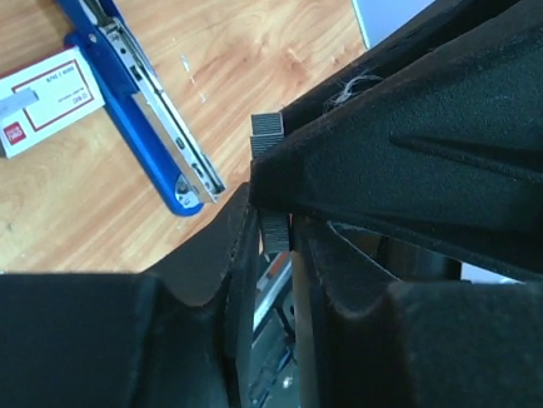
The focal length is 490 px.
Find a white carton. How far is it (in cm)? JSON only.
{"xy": [25, 105], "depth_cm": 26.3}
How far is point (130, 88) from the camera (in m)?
0.304
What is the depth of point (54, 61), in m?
0.277
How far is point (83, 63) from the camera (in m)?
0.291
